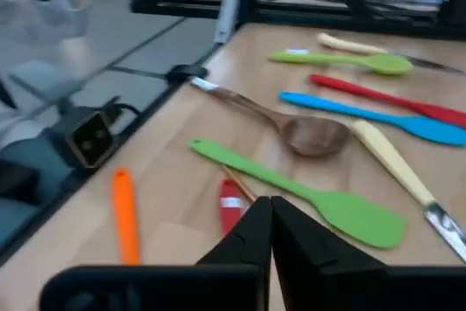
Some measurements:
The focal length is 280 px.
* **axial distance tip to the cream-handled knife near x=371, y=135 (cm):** 17.8
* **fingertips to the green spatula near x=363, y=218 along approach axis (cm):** 10.0
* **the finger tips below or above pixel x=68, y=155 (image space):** below
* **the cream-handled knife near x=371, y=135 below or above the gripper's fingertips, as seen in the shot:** above
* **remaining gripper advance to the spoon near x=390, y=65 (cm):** 31.5
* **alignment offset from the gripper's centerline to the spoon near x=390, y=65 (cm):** right: 19.5, then up: 4.0
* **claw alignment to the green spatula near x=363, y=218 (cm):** right: 8.7, then down: 6.9
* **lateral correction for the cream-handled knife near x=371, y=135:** right
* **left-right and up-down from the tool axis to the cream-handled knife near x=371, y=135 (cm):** right: 12.0, then down: 2.2
